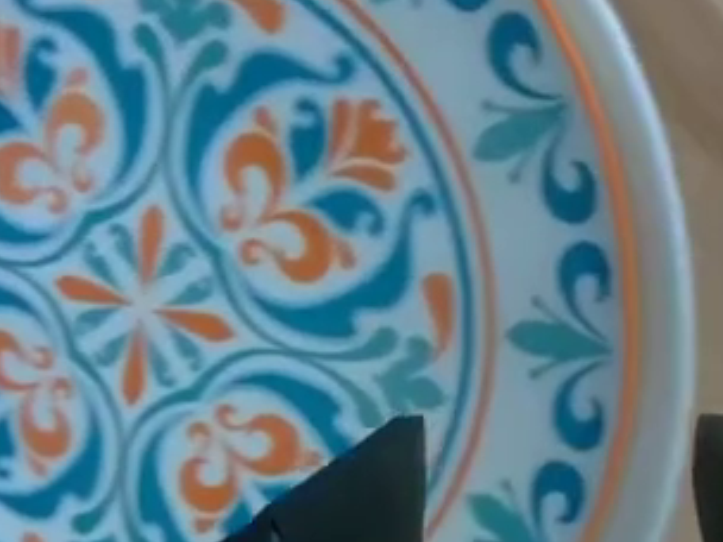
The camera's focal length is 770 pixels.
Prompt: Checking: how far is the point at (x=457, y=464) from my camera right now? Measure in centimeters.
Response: 13.7 cm

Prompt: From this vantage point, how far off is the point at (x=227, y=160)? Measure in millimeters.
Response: 155 mm

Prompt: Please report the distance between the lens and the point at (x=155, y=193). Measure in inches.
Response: 6.4 in

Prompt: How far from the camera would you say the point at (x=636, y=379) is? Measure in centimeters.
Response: 11.4 cm

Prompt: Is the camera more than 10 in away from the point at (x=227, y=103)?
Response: no

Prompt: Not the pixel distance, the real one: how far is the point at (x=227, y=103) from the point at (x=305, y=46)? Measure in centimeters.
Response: 1.9 cm

